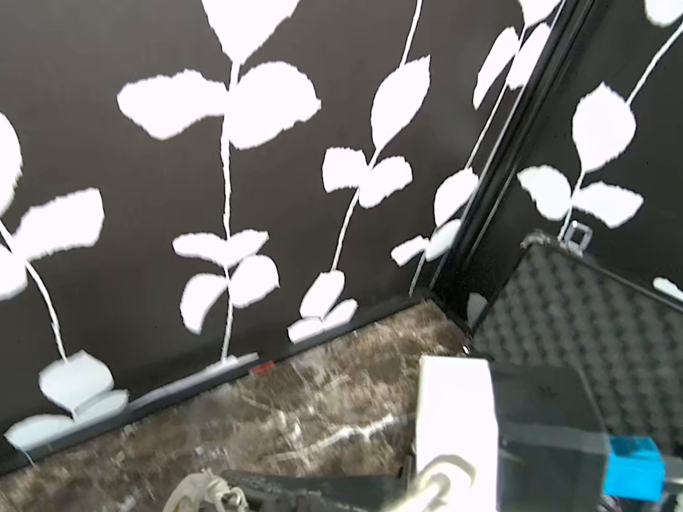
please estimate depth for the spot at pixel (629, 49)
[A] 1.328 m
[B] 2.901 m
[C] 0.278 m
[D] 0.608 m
[D] 0.608 m

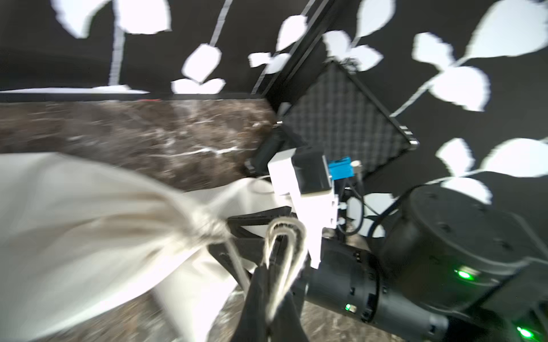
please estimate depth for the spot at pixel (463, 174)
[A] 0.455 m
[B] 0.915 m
[A] 0.455 m

